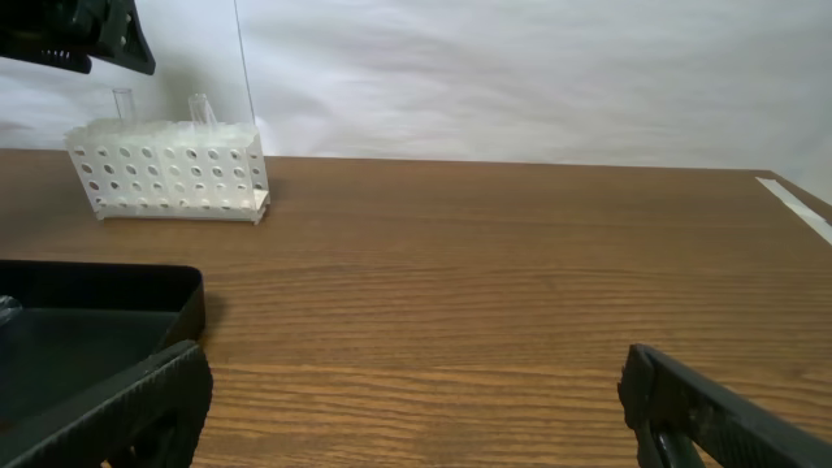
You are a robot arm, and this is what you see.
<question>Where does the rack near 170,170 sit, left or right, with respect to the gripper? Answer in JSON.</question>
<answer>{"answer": "left"}</answer>
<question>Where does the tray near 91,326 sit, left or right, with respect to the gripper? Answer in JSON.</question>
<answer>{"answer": "left"}</answer>
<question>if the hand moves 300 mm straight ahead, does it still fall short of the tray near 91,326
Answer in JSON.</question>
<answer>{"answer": false}</answer>
